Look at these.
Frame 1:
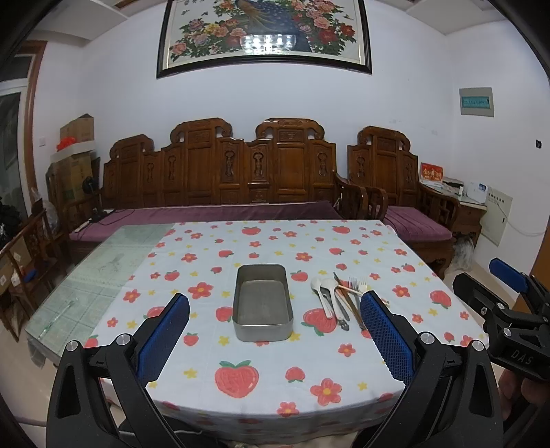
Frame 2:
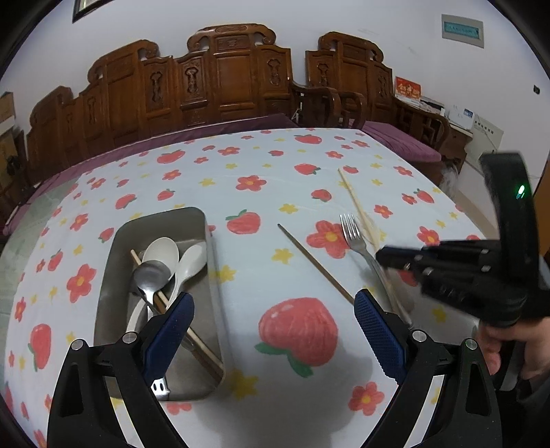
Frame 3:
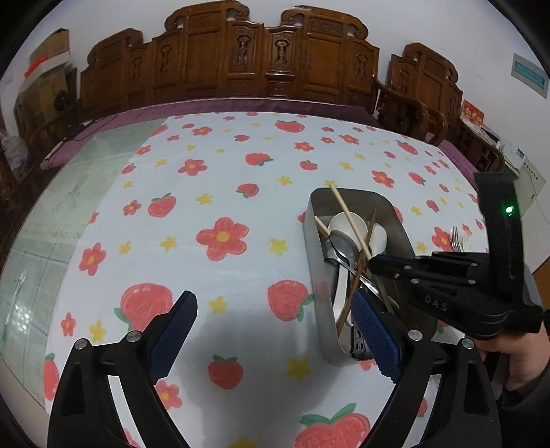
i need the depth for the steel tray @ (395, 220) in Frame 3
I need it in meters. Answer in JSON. {"estimate_m": 0.253}
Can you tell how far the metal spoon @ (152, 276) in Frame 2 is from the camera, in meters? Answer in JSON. {"estimate_m": 0.204}
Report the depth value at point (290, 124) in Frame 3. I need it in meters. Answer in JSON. {"estimate_m": 0.519}
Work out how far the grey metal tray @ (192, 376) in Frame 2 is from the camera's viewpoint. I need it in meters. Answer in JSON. {"estimate_m": 0.154}
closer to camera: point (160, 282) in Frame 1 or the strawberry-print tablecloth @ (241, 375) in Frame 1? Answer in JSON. {"estimate": "strawberry-print tablecloth @ (241, 375) in Frame 1"}
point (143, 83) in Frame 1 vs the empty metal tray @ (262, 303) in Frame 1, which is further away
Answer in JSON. {"estimate": "point (143, 83) in Frame 1"}
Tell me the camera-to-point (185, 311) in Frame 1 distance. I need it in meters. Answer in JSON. {"estimate_m": 0.103}
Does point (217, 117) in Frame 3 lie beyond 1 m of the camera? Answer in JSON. {"estimate": false}
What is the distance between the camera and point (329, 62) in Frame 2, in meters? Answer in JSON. {"estimate_m": 1.000}
